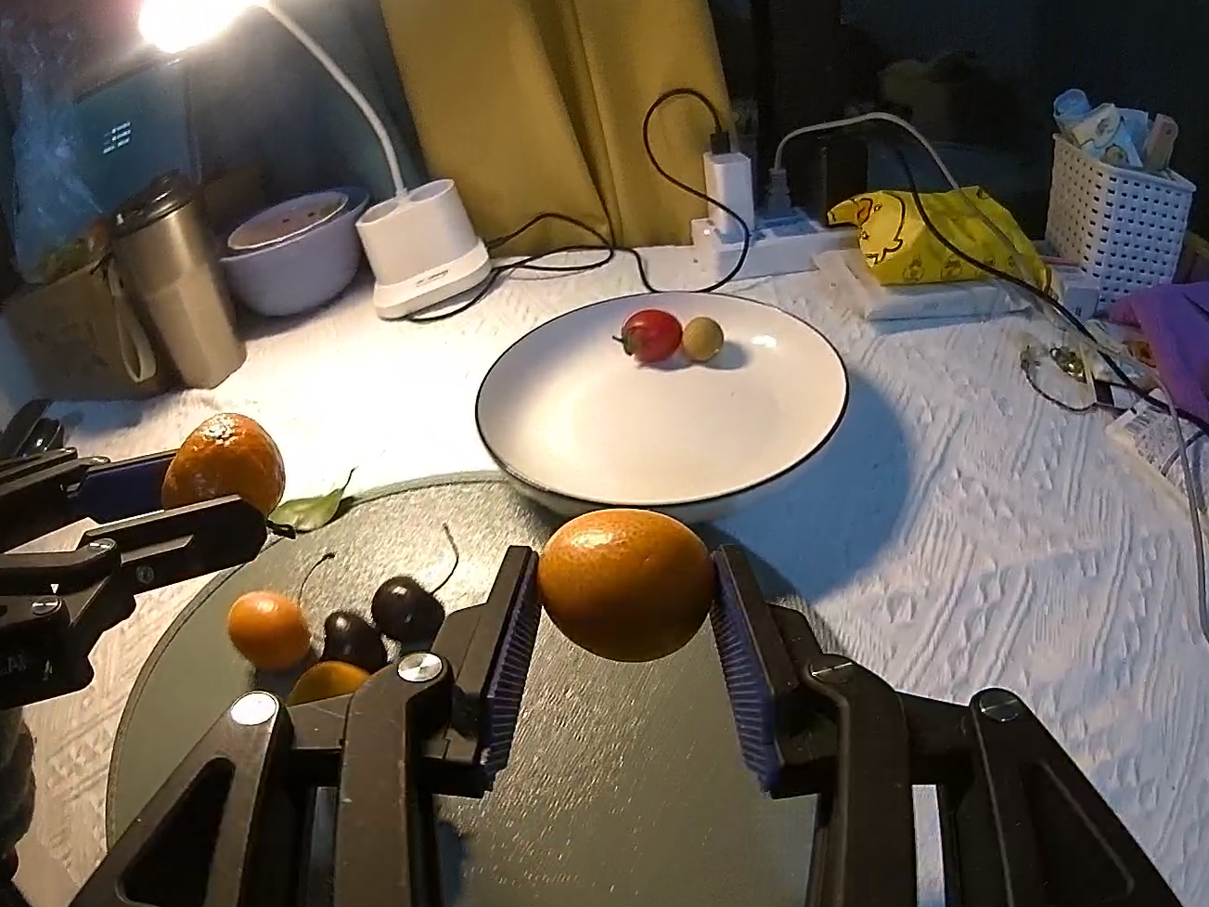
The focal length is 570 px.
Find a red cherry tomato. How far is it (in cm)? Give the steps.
Location: (649, 337)
Endpoints: (626, 351), (676, 318)
Apparent size = √((676 − 626)² + (351 − 318)²) = 60 px
Physical size ≈ 3.3 cm
Depth = focal length × physical size ÷ apparent size = 570 × 3.3 ÷ 60 = 31.4 cm
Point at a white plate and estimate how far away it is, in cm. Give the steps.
Location: (582, 425)
Endpoints: (477, 400), (842, 412)
Apparent size = √((842 − 477)² + (412 − 400)²) = 365 px
Physical size ≈ 17.2 cm
Depth = focal length × physical size ÷ apparent size = 570 × 17.2 ÷ 365 = 26.9 cm
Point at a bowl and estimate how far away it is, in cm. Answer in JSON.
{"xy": [293, 274], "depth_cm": 41.0}
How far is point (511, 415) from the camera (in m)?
0.283
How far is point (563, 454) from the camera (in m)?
0.272
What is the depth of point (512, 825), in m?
0.143
